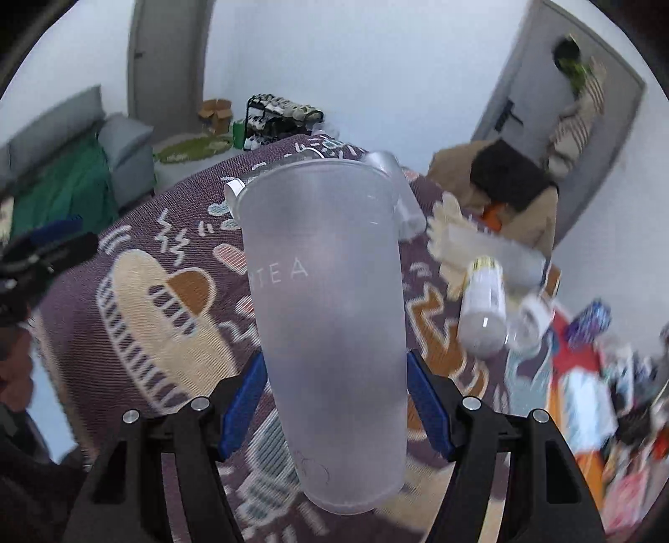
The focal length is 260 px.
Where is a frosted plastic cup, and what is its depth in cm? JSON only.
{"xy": [319, 230], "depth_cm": 9.7}
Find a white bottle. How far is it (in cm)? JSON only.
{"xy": [481, 328], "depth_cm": 25.9}
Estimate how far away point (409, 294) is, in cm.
32.1
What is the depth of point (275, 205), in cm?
10.0
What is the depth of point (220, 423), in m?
0.066
